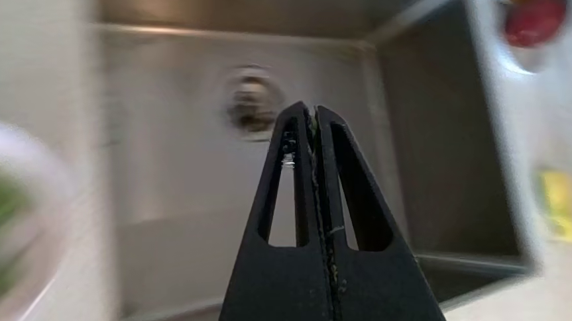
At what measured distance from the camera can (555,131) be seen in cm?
63.3

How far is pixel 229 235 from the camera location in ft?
1.60

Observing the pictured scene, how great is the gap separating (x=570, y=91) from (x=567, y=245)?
0.717ft

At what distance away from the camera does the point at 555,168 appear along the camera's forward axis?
2.036ft

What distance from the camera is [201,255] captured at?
18.53 inches

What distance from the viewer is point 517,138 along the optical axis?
60.6 cm

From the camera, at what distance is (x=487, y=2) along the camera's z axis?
601 millimetres

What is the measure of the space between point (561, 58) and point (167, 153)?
567mm

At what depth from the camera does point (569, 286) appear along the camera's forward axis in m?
0.58

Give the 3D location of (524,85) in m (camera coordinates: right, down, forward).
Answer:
(0.348, -0.110, 0.628)

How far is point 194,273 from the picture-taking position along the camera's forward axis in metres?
0.47

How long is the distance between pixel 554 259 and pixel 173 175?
503 millimetres

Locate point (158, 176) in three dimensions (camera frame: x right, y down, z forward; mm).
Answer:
(-140, 17, 464)

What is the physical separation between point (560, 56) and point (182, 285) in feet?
1.98

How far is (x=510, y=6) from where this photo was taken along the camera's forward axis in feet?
1.99

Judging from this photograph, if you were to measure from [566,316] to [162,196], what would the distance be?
52.0 centimetres

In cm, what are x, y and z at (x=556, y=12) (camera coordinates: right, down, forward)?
(35.2, -19.3, 55.6)
